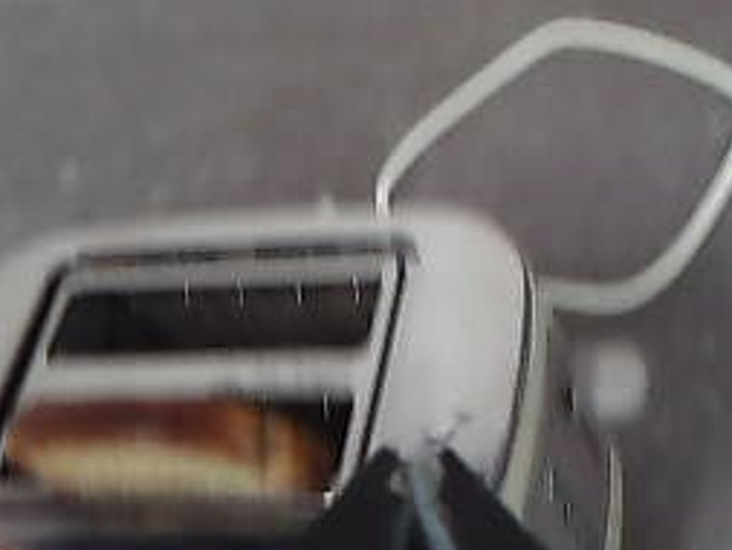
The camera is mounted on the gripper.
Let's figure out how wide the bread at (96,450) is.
Roughly 3.5 cm.
